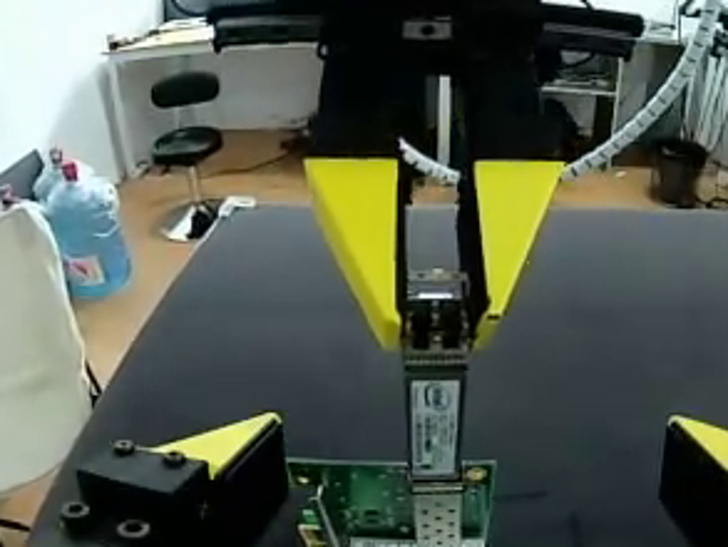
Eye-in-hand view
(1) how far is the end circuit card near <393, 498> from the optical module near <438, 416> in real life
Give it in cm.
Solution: 4.7 centimetres
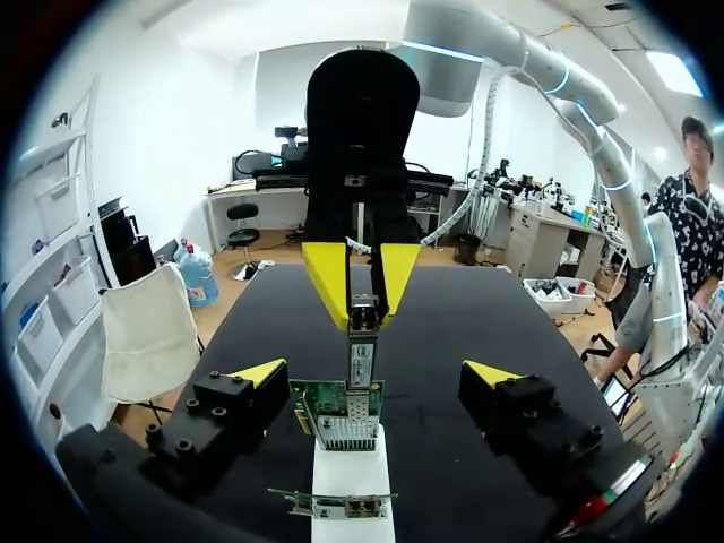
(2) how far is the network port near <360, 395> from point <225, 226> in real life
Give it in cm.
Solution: 301.9 centimetres
